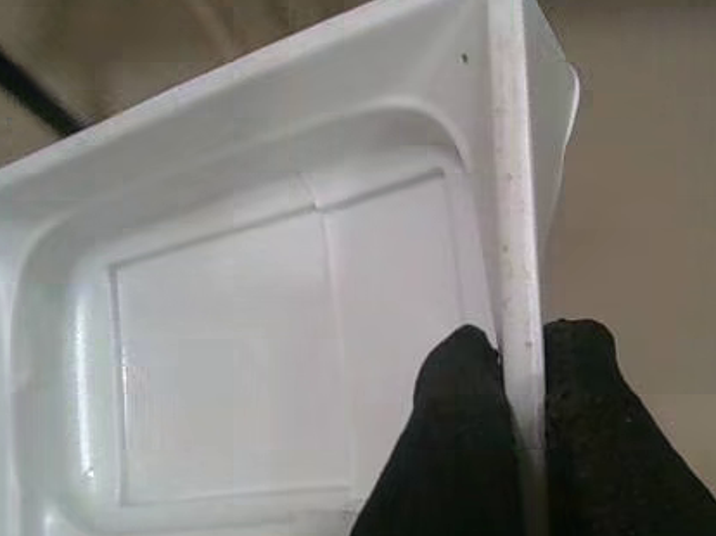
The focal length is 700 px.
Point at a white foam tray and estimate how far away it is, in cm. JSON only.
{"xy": [184, 310], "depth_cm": 18.0}
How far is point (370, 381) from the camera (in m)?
0.15
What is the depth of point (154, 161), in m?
0.15
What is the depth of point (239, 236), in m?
0.17
